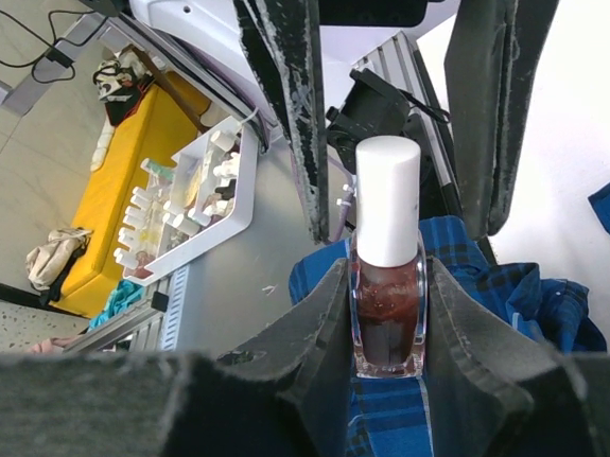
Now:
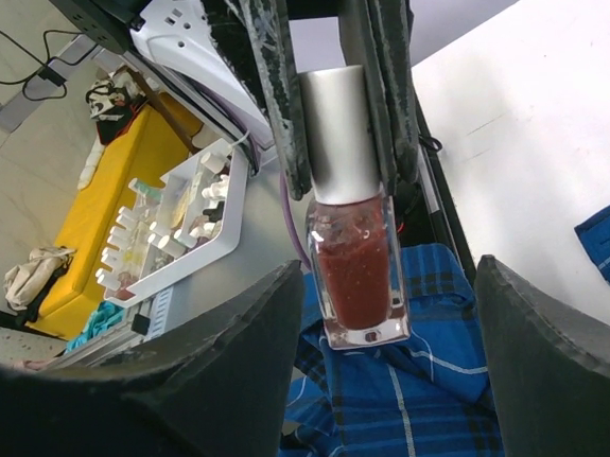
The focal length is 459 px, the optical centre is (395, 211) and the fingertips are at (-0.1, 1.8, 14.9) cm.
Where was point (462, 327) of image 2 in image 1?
[477, 297]
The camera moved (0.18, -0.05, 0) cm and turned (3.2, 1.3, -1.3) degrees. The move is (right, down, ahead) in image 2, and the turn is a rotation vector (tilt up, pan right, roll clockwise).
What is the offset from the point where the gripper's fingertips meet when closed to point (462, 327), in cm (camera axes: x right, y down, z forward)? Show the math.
Same point in image 1: (477, 297)
Lens distortion: small
Without the rotation = (477, 297) rotated by (-3.2, -1.3, 1.3) degrees = (465, 325)
Disparity in x = 465 - 462 = 3 px, too small to triangulate
Estimated depth ~ 27.4 cm
Right of the camera = (x - centre x) * depth / focal length = (462 - 395) * 27.4 / 459 = 4.0 cm
Down from the camera = (y - centre y) * depth / focal length = (327 - 211) * 27.4 / 459 = 6.9 cm
Offset = (right, down, depth) - fingertips = (4.0, 6.9, 27.4) - (-0.1, 1.8, 14.9) = (4.1, 5.1, 12.5) cm
If I closed now, would that point be between the fingertips? no
